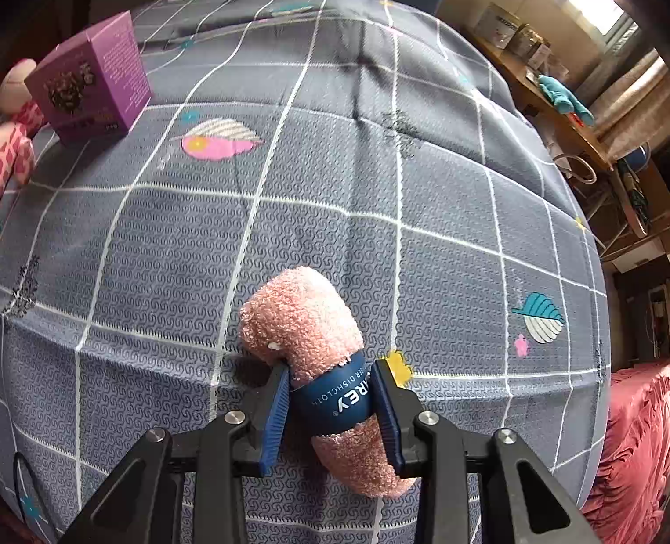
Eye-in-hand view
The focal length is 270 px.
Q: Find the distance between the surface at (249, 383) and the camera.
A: Close to 5.3 inches.
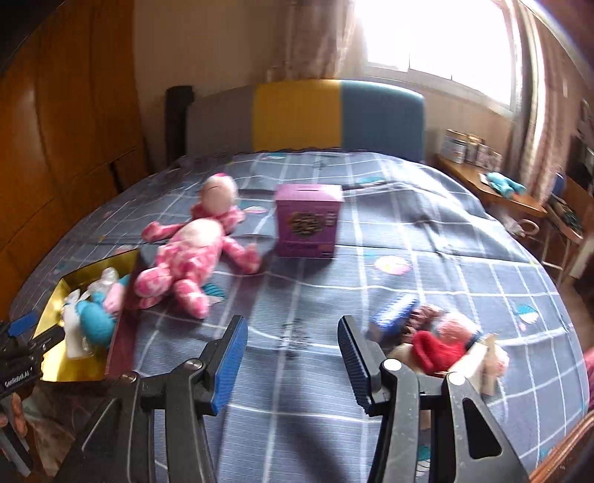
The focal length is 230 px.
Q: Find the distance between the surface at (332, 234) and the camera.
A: Close to 14.5 inches.
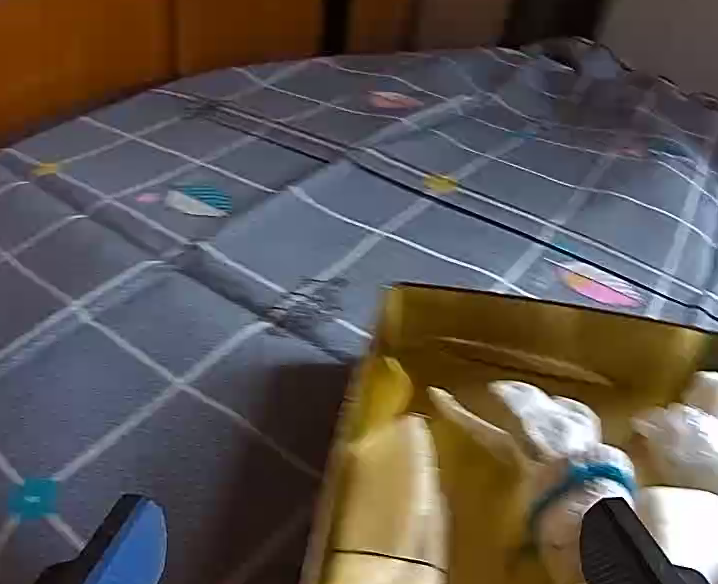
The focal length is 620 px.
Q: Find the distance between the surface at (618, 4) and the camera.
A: Close to 36.5 inches.
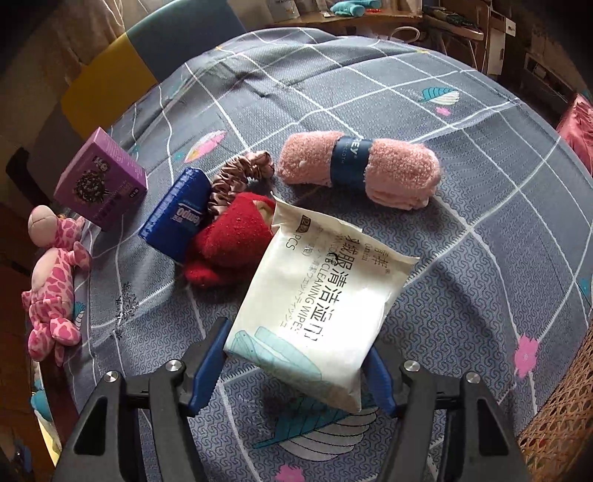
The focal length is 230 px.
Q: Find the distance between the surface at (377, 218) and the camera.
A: Close to 6.1 inches.
